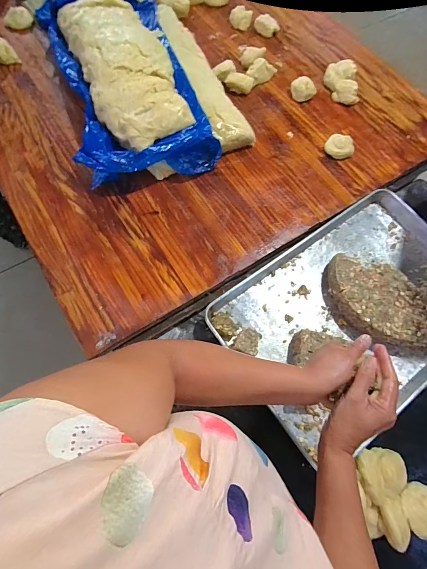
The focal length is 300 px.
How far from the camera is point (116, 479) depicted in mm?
140

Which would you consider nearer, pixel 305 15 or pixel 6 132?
pixel 6 132

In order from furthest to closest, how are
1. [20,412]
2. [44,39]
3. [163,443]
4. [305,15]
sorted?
[305,15], [44,39], [163,443], [20,412]

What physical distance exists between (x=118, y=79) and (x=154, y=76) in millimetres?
89

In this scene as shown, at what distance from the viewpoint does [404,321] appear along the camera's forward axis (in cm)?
66.9

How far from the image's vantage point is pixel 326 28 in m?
1.079

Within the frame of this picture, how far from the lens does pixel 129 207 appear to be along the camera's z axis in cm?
76.3

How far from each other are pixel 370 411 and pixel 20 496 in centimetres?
37.9

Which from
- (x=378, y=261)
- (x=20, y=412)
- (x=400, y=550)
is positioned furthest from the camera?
(x=378, y=261)

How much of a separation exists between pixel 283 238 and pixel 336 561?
1.933 ft

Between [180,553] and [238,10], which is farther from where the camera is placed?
[238,10]

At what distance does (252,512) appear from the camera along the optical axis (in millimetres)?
243

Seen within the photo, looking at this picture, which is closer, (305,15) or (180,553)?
(180,553)

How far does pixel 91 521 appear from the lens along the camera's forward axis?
0.123 meters

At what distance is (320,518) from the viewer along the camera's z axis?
0.363 metres

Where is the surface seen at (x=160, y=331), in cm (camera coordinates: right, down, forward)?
(-12.0, 10.6, 68.7)

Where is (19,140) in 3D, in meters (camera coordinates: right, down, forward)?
(-0.528, -0.392, 0.829)

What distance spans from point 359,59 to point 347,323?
884 mm

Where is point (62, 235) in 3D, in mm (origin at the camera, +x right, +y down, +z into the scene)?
(-360, -118, 727)

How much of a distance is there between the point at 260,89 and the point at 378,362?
0.875 m

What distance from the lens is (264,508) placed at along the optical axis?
0.862 feet

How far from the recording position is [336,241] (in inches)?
31.24

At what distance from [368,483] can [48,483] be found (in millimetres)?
634
